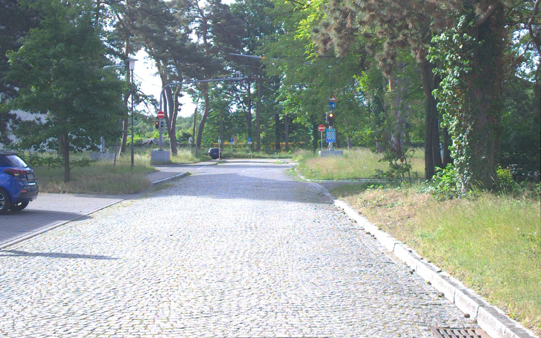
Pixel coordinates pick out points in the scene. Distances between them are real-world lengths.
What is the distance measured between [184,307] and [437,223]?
6621 millimetres

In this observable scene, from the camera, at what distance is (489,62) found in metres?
19.3

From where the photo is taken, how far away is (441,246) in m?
12.7

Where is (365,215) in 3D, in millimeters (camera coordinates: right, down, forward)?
(1981, 1008, 19829)

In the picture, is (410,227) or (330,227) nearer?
(410,227)

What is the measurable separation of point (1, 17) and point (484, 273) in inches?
1394

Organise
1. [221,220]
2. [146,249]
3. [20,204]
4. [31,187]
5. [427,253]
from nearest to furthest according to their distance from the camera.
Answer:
[427,253] < [146,249] < [221,220] < [31,187] < [20,204]

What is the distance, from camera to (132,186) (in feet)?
105

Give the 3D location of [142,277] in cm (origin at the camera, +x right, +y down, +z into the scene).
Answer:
(-144, 127, 1095)

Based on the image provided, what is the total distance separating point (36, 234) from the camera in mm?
17615

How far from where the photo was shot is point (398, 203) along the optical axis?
837 inches

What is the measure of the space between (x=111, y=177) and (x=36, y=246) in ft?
71.1

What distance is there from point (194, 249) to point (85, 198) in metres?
15.2

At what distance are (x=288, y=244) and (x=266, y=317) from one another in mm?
6113

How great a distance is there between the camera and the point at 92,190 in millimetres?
31875

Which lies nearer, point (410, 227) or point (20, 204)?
point (410, 227)

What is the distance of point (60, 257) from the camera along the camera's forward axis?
43.7 ft

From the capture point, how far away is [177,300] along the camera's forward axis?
30.8 feet

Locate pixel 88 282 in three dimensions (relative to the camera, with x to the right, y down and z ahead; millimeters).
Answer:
(-2003, 1291, 10701)

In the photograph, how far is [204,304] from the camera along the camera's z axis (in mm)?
9202

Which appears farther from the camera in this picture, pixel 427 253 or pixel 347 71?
pixel 347 71

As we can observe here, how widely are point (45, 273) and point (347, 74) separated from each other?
795 inches

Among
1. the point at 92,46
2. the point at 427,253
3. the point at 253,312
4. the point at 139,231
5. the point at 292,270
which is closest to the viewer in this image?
the point at 253,312
